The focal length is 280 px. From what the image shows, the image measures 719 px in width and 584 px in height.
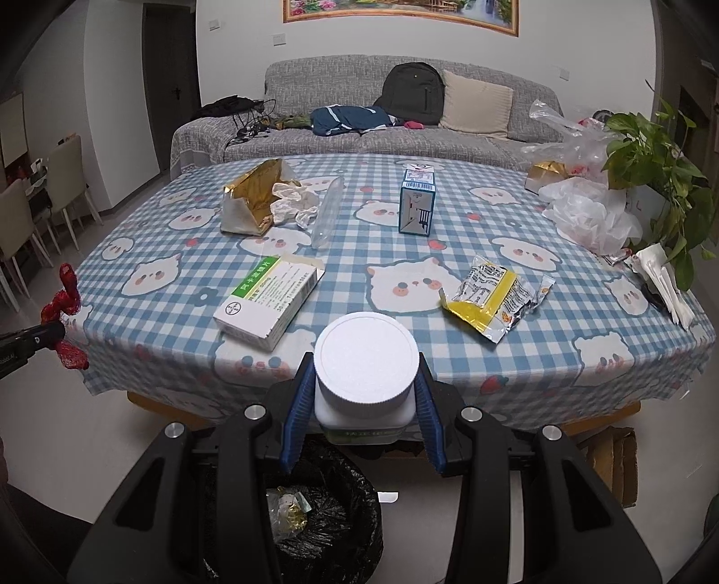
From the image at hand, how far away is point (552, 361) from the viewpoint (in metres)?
0.208

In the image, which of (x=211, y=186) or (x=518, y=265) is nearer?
(x=518, y=265)

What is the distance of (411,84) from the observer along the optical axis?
47.76 inches

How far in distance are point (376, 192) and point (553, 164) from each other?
41.1 cm

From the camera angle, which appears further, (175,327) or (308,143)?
(308,143)

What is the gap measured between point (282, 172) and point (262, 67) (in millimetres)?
1653

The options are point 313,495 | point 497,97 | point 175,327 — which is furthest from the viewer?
point 497,97

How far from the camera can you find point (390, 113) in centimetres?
125.7

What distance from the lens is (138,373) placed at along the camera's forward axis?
10.22 inches

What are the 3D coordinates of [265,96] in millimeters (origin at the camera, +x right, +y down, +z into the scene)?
(-626, -1213, 1318)

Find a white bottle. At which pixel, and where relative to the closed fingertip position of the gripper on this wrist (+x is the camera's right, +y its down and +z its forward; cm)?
(365, 378), offset (-0.1, -0.8, -4.0)

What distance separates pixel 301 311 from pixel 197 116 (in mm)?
1472

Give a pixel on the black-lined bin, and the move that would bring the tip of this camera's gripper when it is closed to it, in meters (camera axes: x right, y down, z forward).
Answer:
(333,517), offset (-0.070, 0.432, 0.306)

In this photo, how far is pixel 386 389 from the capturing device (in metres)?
0.086

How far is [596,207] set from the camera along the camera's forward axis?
1.128 feet

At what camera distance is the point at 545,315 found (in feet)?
0.821

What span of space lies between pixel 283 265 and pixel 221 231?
0.179 metres

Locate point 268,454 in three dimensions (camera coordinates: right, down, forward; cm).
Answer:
(-2.6, 4.3, 6.1)

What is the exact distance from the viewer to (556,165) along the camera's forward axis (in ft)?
1.506
